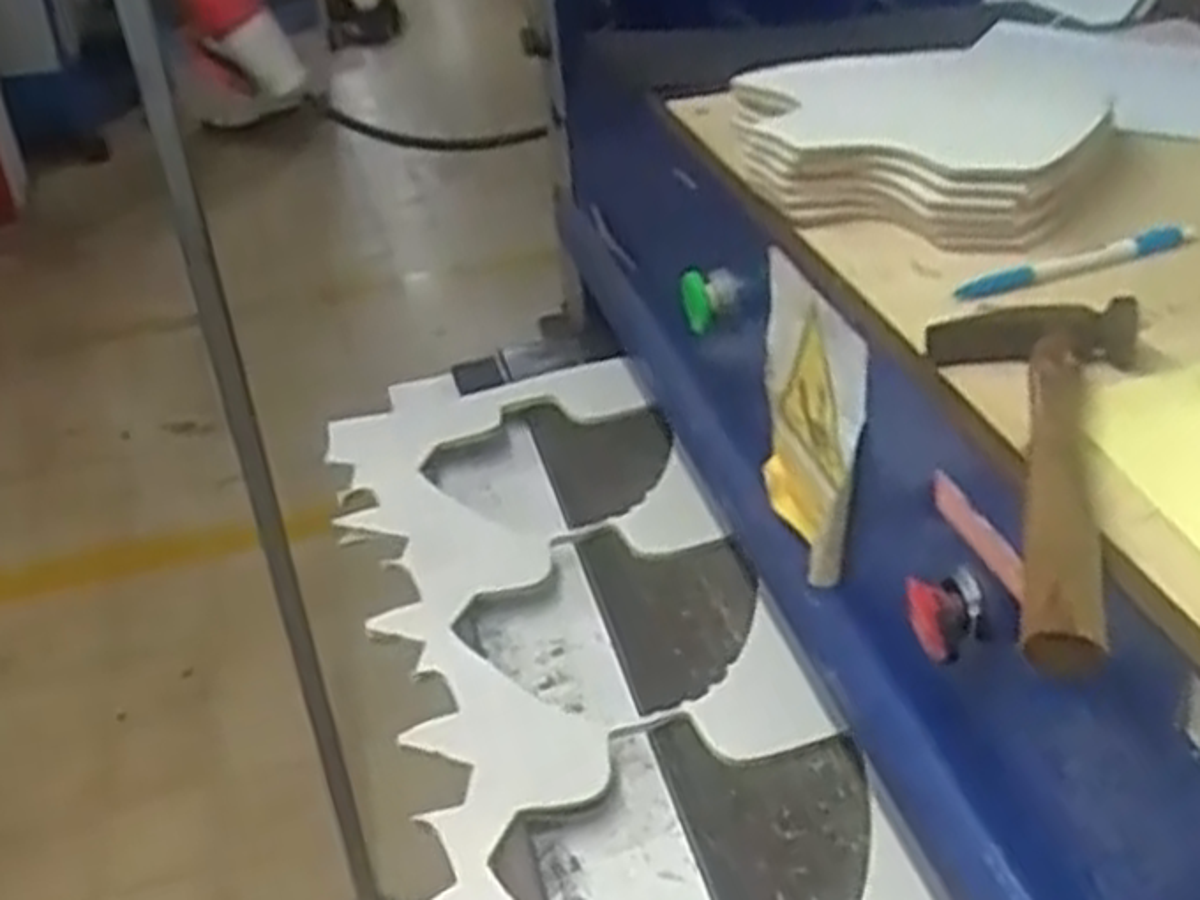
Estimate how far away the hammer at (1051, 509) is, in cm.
48.9
